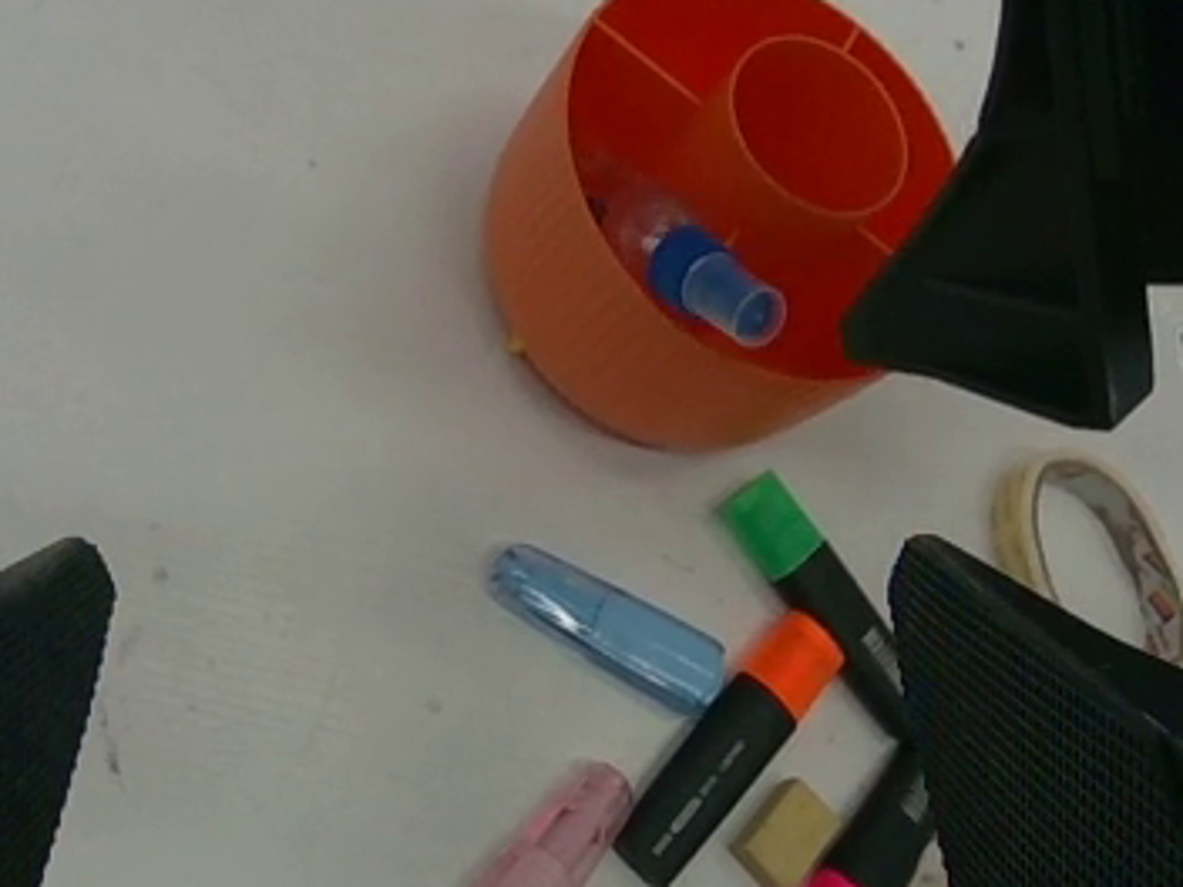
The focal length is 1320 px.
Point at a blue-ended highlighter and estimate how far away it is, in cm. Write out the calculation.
Location: (636, 640)
Endpoints: (491, 572), (719, 686)
Span in pixels = sqrt((719 - 491)**2 + (686 - 572)**2) = 255 px
Real span ~ 8.5 cm
Depth = focal length * real span / span in pixels = 1320 * 8.5 / 255 = 44.0 cm
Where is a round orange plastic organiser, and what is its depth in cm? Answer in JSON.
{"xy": [741, 92], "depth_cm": 40.5}
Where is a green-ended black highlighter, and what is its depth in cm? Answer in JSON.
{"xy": [761, 512], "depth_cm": 46.3}
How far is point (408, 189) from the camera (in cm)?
46.7
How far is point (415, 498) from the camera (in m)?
0.429
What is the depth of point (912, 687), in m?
0.144
